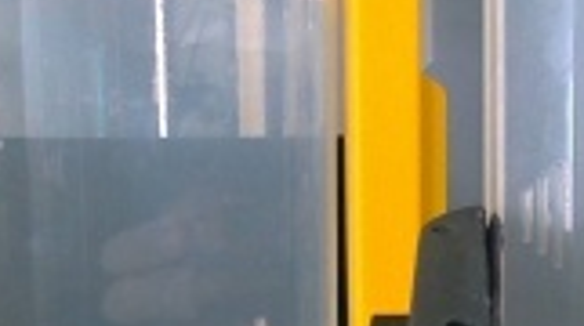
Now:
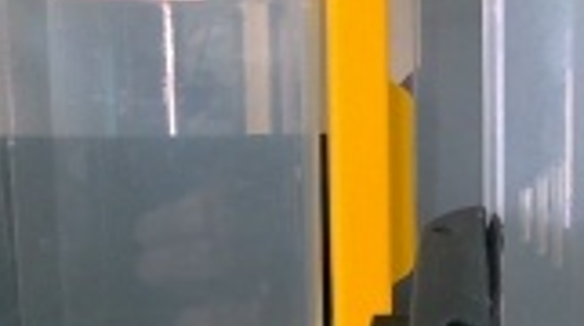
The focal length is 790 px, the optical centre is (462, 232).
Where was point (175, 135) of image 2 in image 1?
[167, 137]
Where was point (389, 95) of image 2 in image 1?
[421, 87]
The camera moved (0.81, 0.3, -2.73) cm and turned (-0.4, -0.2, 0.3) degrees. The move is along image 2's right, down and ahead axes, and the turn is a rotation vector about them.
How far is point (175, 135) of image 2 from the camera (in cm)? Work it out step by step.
Same point in image 1: (167, 137)
Lens distortion: small
Corrected for the turn = (167, 137) rotated by (0.4, 0.2, -0.3) degrees = (169, 133)
Parallax in x = 169 − 175 = -6 px, too small to triangulate
Depth ≈ 15.8 cm
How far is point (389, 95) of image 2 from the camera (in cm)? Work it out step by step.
Same point in image 1: (421, 87)
Lens distortion: small
Corrected for the turn = (421, 87) rotated by (0.4, 0.2, -0.3) degrees = (423, 82)
Parallax in x = 423 − 389 = 34 px
Pixels from centre = 423 − 462 = -39 px
Depth = (focal length × move right − pixels from centre × move ahead) ÷ parallax = (790 × 0.81 − (-39) × (-2.73)) ÷ 34 = (639.9 − 106.47) ÷ 34 = 533.43 ÷ 34 = 15.7 cm
